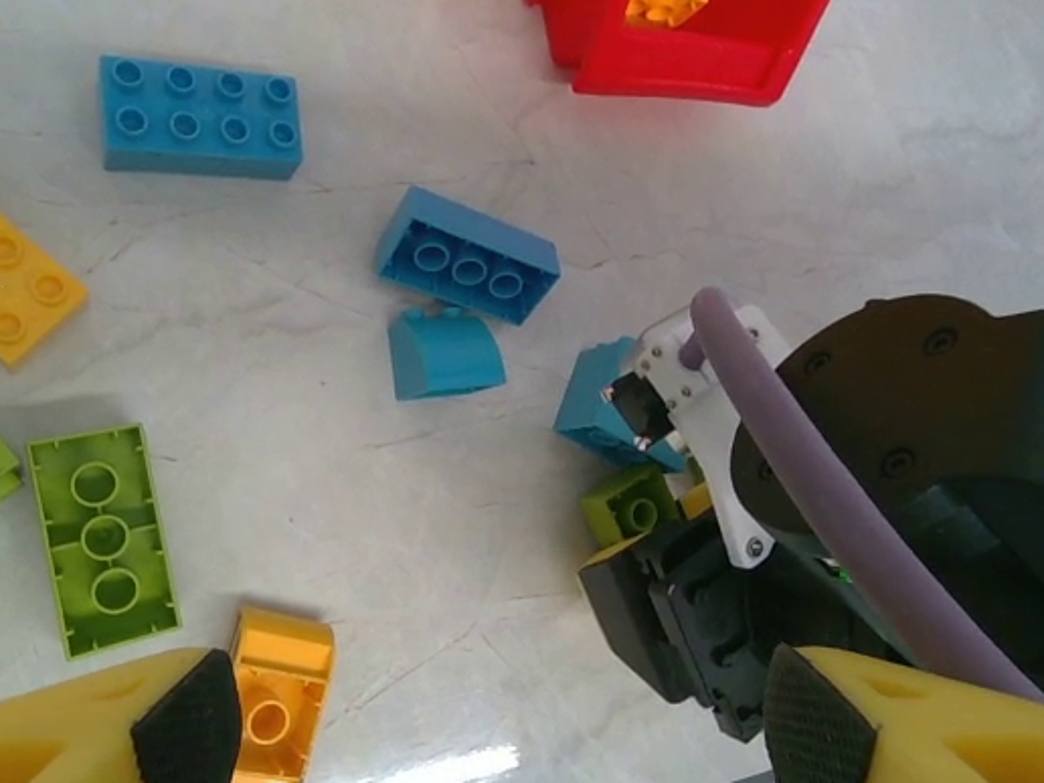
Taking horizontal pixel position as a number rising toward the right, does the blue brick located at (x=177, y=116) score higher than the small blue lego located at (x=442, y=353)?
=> no
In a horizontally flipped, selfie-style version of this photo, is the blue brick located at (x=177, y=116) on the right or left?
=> right
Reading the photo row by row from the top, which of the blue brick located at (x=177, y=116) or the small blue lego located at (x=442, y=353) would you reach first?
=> the blue brick
